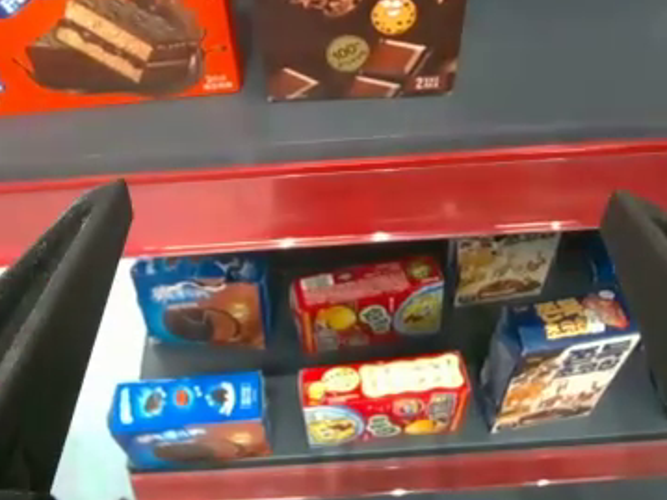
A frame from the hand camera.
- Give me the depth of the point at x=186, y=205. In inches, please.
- 10.1 in
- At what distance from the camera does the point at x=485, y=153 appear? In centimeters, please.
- 26.2 cm
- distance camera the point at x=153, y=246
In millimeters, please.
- 263 mm
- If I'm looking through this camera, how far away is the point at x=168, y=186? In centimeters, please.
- 25.2 cm
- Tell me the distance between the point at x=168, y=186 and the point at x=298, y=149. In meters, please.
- 0.059 m
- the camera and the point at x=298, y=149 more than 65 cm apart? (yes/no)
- No
